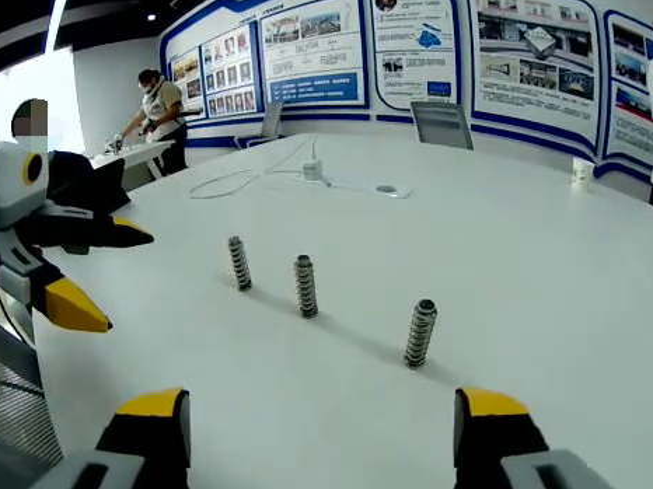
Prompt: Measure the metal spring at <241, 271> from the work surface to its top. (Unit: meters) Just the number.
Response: 0.054

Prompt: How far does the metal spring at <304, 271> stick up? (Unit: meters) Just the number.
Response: 0.055

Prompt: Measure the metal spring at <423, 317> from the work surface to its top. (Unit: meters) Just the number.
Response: 0.057

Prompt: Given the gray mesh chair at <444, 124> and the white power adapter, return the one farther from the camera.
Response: gray mesh chair

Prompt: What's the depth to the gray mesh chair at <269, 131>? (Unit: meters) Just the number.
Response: 2.654

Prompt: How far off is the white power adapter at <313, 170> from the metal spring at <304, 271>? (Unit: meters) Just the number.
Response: 0.403

